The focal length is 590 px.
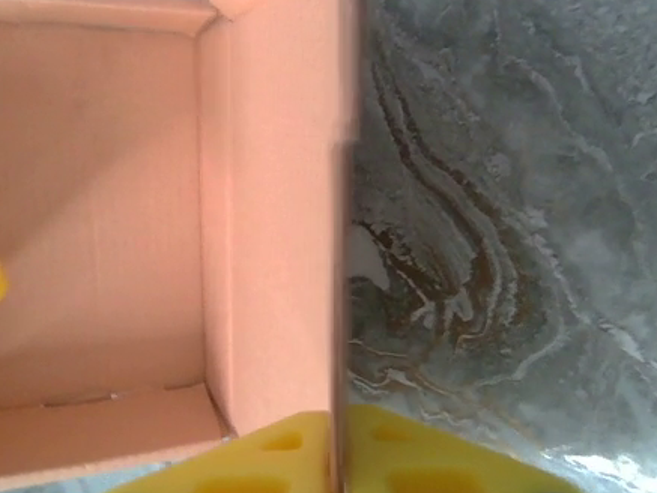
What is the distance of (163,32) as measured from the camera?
19.5 cm

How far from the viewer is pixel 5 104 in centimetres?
18.4

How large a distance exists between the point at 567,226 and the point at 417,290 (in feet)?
0.15

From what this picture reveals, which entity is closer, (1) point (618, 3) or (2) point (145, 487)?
(2) point (145, 487)

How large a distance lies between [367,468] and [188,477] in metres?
0.02

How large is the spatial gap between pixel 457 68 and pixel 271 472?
0.361 feet

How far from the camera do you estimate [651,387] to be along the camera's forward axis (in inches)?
4.96

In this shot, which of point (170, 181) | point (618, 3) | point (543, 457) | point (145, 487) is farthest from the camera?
point (170, 181)

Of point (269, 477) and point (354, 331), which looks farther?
point (354, 331)

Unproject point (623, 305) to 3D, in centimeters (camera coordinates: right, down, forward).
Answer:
(6.4, 1.3, 12.7)

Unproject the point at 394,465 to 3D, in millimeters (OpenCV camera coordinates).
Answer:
(8, 27, 73)

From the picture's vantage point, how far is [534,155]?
0.14 metres

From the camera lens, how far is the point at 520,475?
0.07 metres

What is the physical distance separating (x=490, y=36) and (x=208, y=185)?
10.8cm

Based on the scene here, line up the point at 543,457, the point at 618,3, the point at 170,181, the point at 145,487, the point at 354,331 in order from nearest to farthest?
the point at 145,487 < the point at 618,3 < the point at 543,457 < the point at 354,331 < the point at 170,181

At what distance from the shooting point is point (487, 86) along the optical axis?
5.54 inches

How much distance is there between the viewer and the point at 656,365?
12.5 centimetres

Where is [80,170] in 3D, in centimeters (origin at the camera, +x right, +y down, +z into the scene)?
(-8.4, -2.6, 19.7)

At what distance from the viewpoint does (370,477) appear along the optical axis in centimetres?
7.0

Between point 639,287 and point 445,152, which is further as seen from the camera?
point 445,152

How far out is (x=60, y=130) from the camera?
0.19 meters

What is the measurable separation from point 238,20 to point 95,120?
6.3cm

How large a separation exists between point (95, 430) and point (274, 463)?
0.15 m
